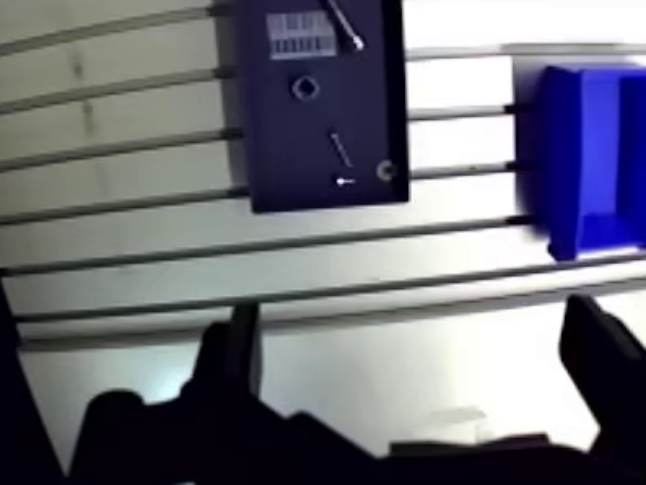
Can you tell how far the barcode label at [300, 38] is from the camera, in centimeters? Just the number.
46

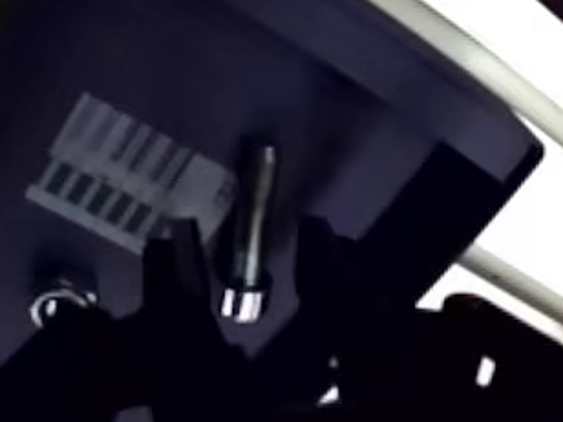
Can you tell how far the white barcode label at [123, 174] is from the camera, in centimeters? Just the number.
18

